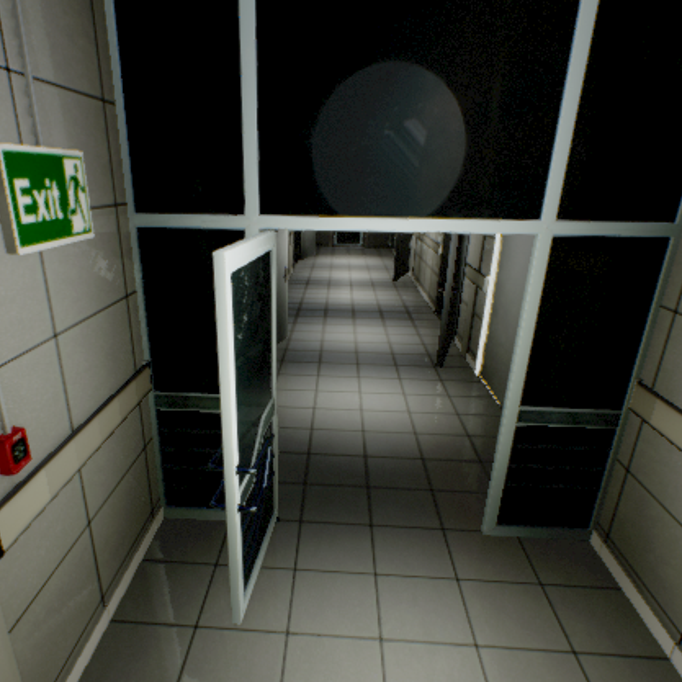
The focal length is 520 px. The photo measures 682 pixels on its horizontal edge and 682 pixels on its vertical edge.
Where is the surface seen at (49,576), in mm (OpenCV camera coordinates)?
(-1267, 1024, 2070)

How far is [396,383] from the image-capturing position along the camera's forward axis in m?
6.33

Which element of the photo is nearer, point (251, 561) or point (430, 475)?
point (251, 561)

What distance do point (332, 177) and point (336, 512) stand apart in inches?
89.2

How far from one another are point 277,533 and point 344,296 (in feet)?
25.9

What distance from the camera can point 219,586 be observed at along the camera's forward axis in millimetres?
2929

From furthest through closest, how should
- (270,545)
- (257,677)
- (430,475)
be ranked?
(430,475), (270,545), (257,677)

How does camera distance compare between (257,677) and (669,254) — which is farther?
(669,254)

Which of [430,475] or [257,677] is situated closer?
[257,677]

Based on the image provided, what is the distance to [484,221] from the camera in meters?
3.00

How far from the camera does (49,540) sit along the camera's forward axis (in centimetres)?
208

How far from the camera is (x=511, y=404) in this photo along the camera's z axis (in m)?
3.30

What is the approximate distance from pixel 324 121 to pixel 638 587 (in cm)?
314

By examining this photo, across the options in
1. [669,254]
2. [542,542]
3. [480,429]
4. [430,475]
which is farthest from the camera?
[480,429]

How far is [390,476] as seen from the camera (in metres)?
4.25

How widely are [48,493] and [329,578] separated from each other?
177 cm

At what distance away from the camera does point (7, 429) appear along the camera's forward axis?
5.80ft

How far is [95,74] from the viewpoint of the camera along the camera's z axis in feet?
8.52

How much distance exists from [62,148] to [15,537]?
162 cm

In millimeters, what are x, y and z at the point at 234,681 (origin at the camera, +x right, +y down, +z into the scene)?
(-518, 1657, 2328)

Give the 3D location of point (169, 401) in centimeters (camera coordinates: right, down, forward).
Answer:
(-113, 41, 331)

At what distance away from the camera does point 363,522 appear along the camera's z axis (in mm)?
3629

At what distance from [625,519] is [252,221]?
2840mm
